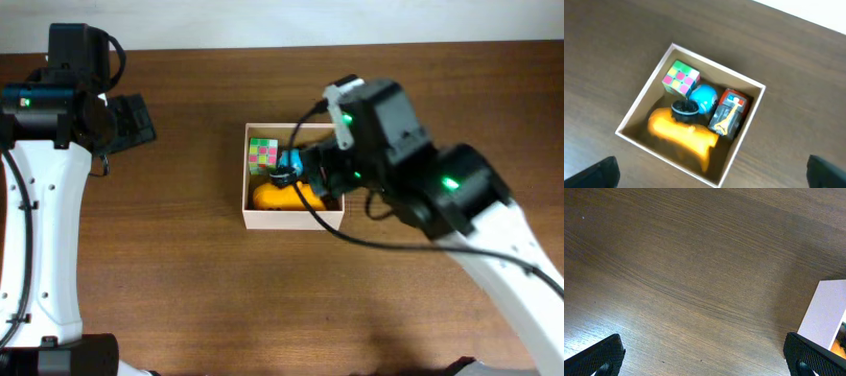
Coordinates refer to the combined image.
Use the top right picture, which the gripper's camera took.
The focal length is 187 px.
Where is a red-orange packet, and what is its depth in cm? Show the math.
Position in the image: (681, 133)
Edge pixels: (652, 112), (710, 153)
Size in the image = √((710 - 652)² + (153 - 112)²) = 71 px
Physical size ≈ 13.3 cm
Distance from the camera = focal length · physical size / size in the image = 187 · 13.3 / 71 = 35.0 cm
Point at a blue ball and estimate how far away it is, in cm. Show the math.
Position in the image: (704, 98)
Edge pixels: (692, 93), (714, 104)
Size in the image = √((714 - 692)² + (104 - 93)²) = 25 px
Physical size ≈ 5.0 cm
Distance from the camera = focal length · physical size / size in the image = 187 · 5.0 / 25 = 37.4 cm
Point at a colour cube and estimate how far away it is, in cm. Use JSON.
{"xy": [681, 77], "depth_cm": 37.6}
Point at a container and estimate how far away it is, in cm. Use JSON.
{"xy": [718, 65], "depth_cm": 34.4}
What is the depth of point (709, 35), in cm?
47.6
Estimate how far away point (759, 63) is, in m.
0.455
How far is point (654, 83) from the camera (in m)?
0.347
